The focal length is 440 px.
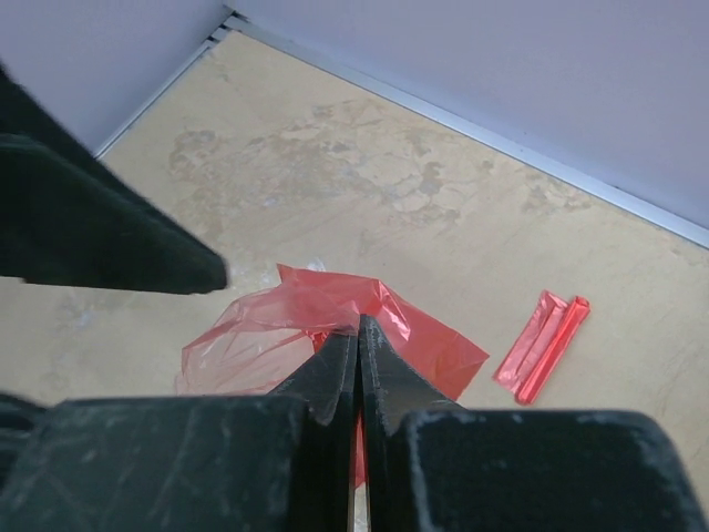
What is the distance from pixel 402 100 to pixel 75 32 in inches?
16.66

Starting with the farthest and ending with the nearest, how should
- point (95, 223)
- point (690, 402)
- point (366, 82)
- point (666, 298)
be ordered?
1. point (366, 82)
2. point (666, 298)
3. point (690, 402)
4. point (95, 223)

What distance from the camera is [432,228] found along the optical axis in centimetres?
50.2

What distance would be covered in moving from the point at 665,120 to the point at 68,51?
0.693m

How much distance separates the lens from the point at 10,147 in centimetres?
10.9

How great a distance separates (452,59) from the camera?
507 mm

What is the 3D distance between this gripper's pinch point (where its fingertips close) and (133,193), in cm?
8.1

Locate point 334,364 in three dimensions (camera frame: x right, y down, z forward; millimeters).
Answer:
(-7, 21, 99)

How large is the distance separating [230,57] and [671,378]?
0.687 meters

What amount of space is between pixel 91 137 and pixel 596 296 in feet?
2.257

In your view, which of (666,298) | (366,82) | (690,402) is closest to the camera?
(690,402)

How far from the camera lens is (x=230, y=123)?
0.592m

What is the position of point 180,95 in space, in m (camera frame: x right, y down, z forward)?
(-0.264, -0.254, 0.621)

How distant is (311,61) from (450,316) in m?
0.416

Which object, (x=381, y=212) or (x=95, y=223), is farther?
(x=381, y=212)

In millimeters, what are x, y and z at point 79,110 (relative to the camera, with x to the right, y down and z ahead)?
(-392, -224, 593)

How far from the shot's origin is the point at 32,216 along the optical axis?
0.404 ft

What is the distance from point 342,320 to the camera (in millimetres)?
139

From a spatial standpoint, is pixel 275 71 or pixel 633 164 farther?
pixel 275 71

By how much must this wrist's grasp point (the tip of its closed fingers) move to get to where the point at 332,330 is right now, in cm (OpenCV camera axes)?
(-0.7, -0.1, -2.2)

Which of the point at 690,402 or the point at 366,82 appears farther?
the point at 366,82

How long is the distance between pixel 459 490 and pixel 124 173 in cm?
65.6

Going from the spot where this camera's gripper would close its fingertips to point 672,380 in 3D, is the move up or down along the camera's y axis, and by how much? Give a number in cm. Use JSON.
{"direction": "down", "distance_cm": 8.6}

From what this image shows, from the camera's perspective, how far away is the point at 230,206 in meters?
0.541

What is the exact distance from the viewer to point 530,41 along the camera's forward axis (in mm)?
432

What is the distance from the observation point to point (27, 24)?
500 mm

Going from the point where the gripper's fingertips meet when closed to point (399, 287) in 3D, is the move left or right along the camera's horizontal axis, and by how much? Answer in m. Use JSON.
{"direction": "right", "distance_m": 0.041}
